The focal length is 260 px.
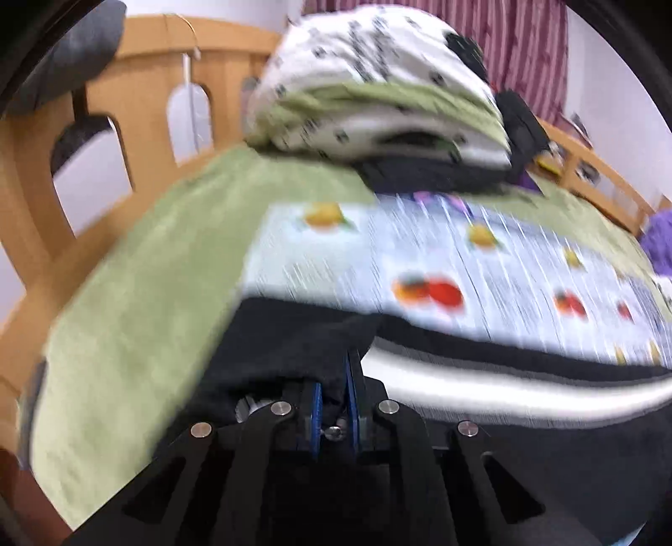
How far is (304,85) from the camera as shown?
0.418m

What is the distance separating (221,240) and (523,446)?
40.8 cm

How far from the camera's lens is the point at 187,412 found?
157 millimetres

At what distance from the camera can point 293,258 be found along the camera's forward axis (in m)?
0.292

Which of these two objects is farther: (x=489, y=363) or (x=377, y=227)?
(x=377, y=227)

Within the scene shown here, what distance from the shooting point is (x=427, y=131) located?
1.366 feet

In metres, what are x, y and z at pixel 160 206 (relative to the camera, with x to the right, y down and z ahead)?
(-0.294, -0.144, 0.355)

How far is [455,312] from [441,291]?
3.1 centimetres

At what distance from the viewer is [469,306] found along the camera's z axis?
25.6 cm

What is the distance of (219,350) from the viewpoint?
0.203 m

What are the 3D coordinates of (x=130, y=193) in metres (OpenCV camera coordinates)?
(-0.344, -0.167, 0.321)

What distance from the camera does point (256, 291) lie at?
0.255 meters

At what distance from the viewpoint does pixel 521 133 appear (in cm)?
46.8

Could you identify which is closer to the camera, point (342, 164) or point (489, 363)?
point (489, 363)

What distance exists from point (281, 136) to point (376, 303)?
49.1 cm

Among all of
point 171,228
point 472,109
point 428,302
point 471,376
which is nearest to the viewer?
point 471,376

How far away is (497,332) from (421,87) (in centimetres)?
46.1
